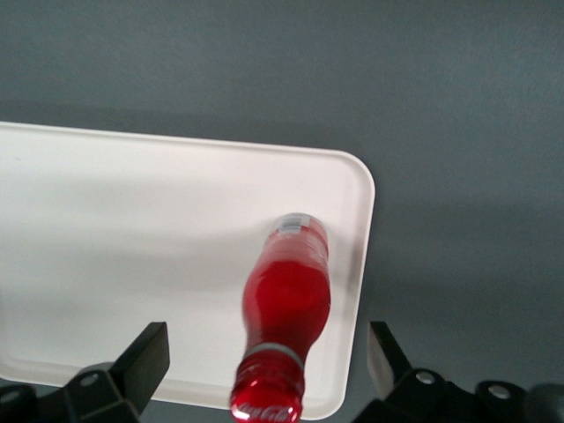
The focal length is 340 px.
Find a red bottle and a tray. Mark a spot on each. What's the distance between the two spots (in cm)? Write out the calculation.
Red bottle: at (286, 297), depth: about 16.9 cm
Tray: at (129, 231), depth: about 31.7 cm
Difference in the image plane: about 14.9 cm
Depth difference = 31.7 - 16.9 = 14.8 cm
Straight-line distance = sqrt(difference in the image plane^2 + depth difference^2) = sqrt(14.9^2 + 14.8^2) = 21.0 cm
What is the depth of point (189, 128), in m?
0.293
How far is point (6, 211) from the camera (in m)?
0.321
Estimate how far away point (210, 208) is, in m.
0.306
